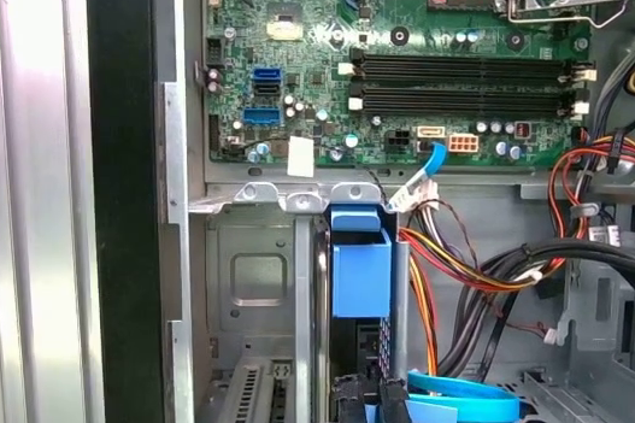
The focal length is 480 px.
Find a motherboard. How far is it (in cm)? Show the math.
Location: (368, 45)
Edge pixels: (206, 48), (587, 51)
Size in the image = √((587 − 206)² + (51 − 48)²) = 381 px
Actual size ≈ 24.9 cm
Distance = focal length × actual size ÷ size in the image = 480 × 24.9 ÷ 381 = 31.4 cm
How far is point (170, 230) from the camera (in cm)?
15.6
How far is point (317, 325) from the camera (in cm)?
18.1
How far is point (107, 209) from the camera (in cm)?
14.8
